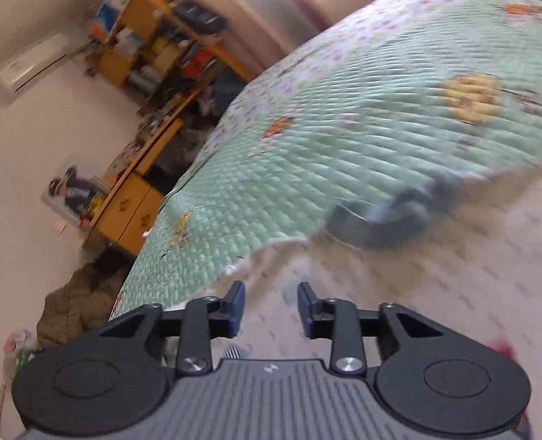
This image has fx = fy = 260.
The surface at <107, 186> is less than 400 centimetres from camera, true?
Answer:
Yes.
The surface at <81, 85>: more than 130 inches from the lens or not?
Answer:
No.
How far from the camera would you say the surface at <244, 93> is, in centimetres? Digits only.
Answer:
127
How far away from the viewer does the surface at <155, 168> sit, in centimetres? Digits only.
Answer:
166
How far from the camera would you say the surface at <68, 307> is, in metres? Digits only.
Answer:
1.07
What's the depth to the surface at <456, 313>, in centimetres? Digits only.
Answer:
12
